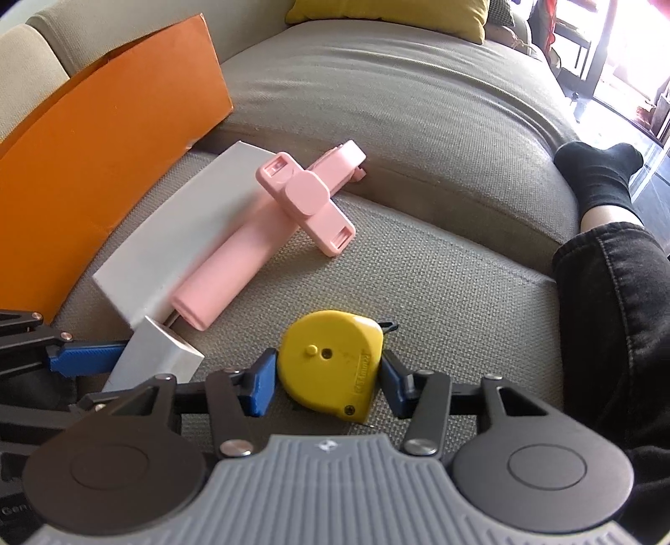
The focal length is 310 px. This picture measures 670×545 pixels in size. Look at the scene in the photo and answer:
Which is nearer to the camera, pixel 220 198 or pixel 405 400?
pixel 405 400

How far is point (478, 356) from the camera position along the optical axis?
149 millimetres

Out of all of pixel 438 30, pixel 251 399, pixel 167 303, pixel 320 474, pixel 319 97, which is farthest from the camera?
pixel 438 30

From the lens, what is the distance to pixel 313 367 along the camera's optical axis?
11.7cm

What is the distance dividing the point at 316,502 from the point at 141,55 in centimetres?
27.6

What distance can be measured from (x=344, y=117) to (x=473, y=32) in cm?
41.1

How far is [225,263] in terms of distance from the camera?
0.161 m

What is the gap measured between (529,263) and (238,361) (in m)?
0.205

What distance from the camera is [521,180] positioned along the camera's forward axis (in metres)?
0.219

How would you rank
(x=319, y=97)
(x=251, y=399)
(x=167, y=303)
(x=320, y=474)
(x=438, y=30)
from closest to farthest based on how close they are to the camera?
(x=320, y=474) → (x=251, y=399) → (x=167, y=303) → (x=319, y=97) → (x=438, y=30)

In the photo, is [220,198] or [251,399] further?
[220,198]

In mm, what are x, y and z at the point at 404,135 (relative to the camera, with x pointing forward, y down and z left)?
(241, -128, -57)

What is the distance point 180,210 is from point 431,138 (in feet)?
0.676

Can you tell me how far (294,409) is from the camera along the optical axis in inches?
5.17

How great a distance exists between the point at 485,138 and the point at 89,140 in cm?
32.8

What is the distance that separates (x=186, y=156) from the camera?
0.249 metres

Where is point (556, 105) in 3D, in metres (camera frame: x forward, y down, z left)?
(0.312, -0.261, -0.320)

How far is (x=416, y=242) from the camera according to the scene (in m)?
0.196

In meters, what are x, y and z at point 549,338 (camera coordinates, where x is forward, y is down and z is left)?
(0.154, 0.032, -0.128)

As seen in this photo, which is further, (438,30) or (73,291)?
(438,30)

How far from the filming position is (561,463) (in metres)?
0.044

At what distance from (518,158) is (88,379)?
1.244 feet

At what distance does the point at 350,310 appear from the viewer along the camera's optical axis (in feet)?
0.542
